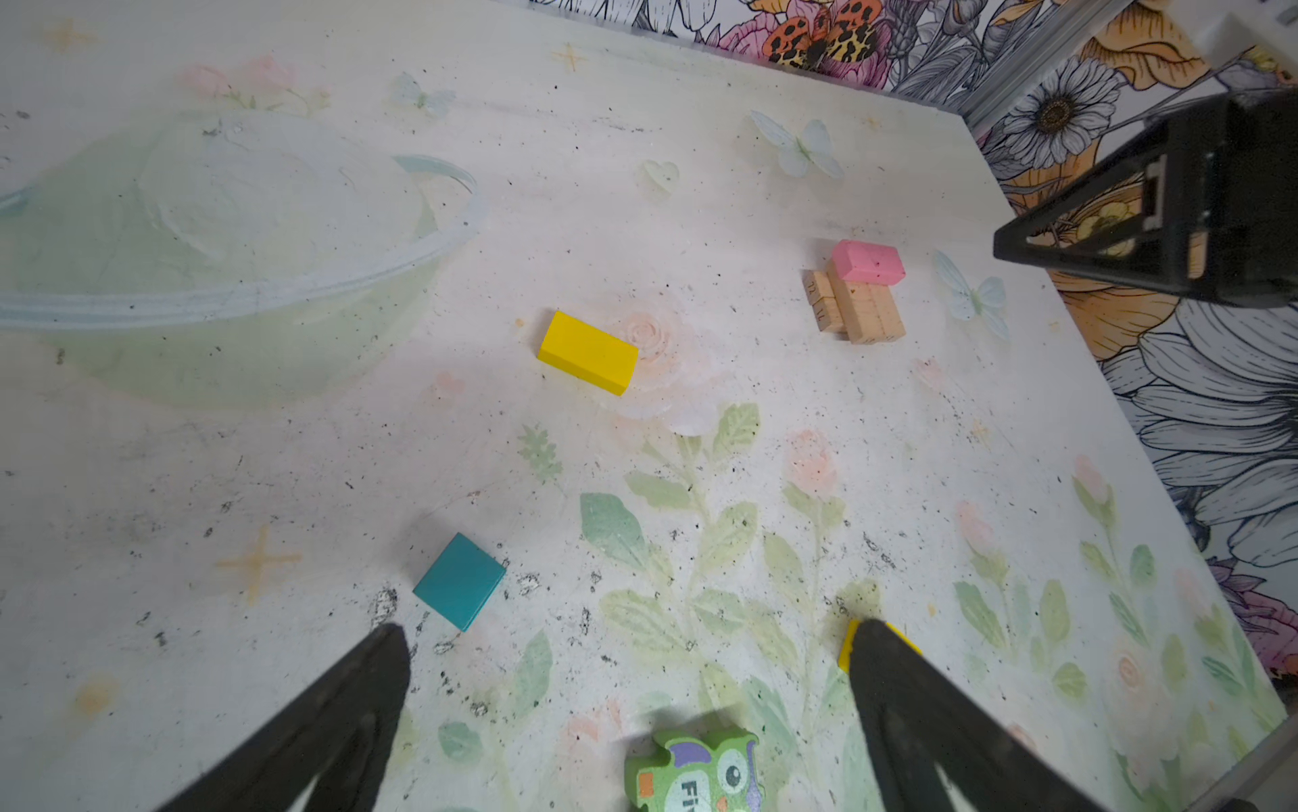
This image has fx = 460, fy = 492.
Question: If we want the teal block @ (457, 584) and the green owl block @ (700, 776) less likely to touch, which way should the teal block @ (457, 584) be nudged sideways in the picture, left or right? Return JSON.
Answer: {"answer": "left"}

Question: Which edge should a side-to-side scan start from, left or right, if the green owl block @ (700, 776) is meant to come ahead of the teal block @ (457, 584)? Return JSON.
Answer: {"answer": "right"}

